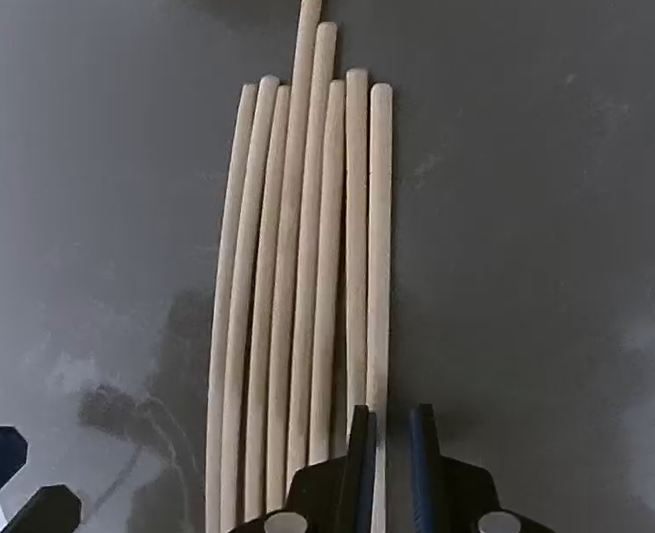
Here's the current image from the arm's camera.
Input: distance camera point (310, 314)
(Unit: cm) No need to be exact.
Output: roughly 13 centimetres
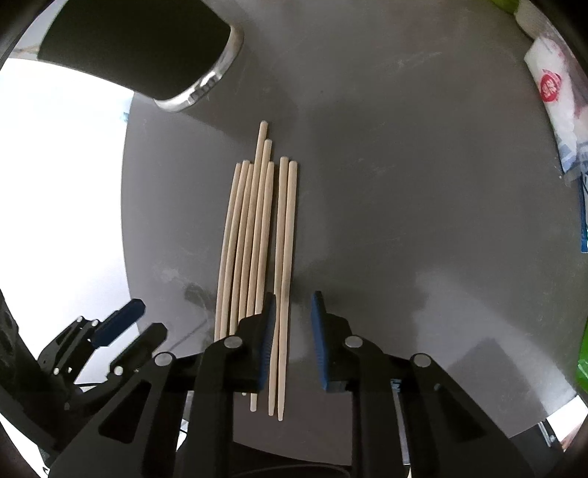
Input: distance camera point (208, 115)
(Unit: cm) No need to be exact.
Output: roughly 16 centimetres
